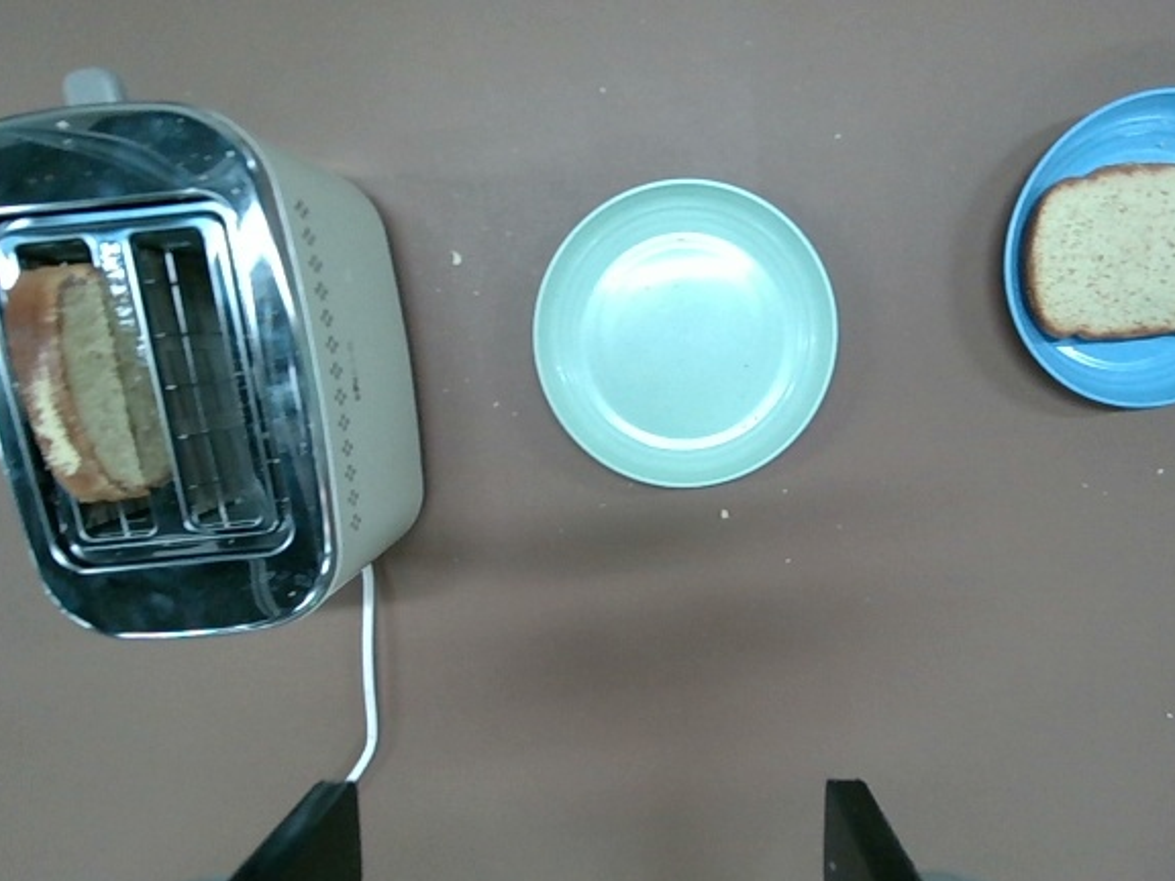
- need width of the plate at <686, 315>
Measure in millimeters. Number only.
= 199
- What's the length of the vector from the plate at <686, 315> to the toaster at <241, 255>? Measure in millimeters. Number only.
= 274
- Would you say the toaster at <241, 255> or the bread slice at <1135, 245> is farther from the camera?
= bread slice
